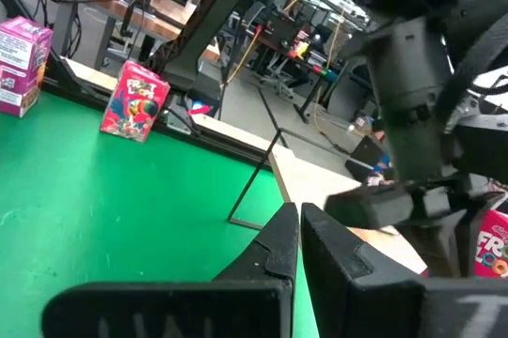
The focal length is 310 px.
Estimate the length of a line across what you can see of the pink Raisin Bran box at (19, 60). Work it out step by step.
Actual size ≈ 13.5 cm
Endpoints: (10, 114), (26, 20)
Size in pixels = √((26 - 10)² + (114 - 20)²) = 95 px
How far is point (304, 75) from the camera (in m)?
4.537
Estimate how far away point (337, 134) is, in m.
4.637
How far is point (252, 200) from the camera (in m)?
0.584
